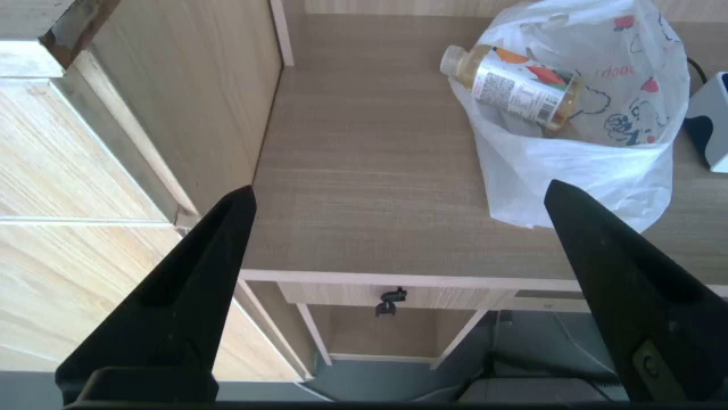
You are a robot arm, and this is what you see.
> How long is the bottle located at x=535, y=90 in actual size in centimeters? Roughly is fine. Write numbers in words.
seventeen centimetres
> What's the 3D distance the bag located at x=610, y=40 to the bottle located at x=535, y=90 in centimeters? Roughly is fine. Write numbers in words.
thirteen centimetres
